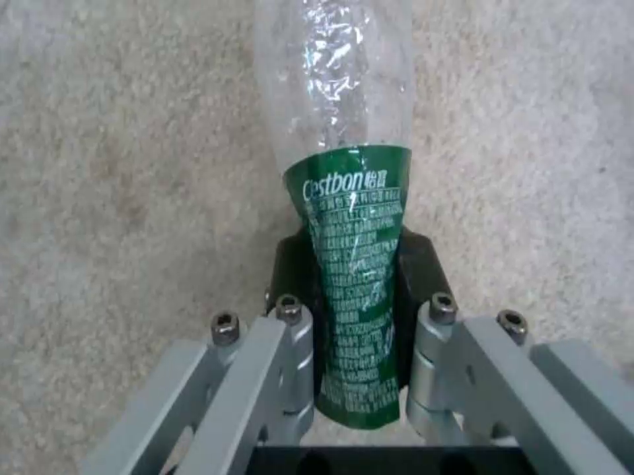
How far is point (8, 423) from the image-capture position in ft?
0.34

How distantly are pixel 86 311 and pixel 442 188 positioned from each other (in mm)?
155

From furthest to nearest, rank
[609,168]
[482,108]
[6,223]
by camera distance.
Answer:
[609,168] → [482,108] → [6,223]

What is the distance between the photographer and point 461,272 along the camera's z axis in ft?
0.54

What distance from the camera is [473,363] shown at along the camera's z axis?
0.07 meters

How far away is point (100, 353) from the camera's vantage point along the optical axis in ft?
0.36

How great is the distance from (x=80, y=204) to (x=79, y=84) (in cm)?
3.0

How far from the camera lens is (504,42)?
172 millimetres

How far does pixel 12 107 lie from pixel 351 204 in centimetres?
11.0

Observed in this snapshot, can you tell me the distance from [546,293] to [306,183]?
164 mm

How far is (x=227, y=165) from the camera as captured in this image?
124 mm

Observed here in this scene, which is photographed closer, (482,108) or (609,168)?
(482,108)

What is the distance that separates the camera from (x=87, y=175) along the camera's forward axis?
109mm

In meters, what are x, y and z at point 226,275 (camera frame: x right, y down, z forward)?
(-0.036, 0.011, 0.125)

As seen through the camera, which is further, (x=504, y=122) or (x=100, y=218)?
(x=504, y=122)

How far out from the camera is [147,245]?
115mm

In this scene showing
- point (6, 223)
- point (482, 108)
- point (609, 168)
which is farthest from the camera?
point (609, 168)

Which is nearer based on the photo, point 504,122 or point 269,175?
point 269,175

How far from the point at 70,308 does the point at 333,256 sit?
3.54 inches

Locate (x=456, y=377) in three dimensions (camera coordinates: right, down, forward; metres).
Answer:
(0.034, 0.026, 0.080)

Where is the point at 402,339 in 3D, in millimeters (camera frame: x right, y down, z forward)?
(26, 23, 98)

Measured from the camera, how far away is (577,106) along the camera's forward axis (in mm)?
193

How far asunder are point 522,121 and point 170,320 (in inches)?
7.58
